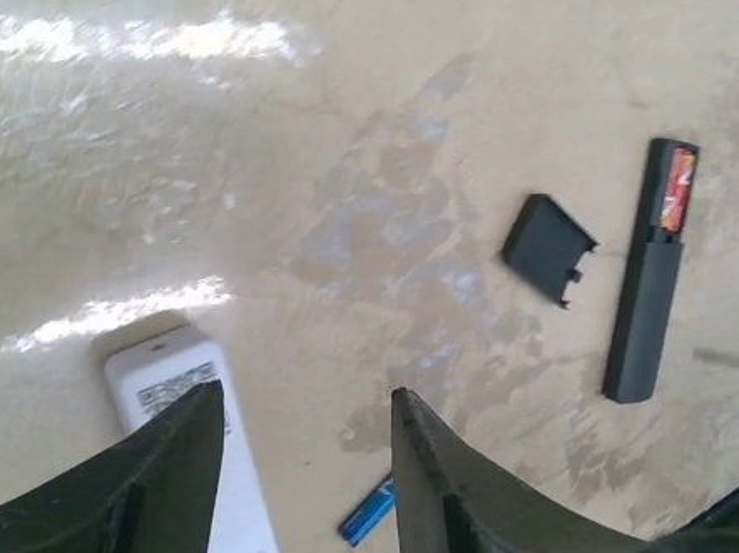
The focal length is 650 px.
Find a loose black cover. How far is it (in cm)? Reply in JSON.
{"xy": [545, 246], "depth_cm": 31.4}
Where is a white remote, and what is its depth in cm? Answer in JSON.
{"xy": [241, 505], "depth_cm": 23.2}
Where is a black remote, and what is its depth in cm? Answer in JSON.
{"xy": [646, 304], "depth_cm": 36.5}
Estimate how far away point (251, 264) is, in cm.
23.5
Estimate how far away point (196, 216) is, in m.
0.219
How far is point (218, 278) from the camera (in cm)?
22.8
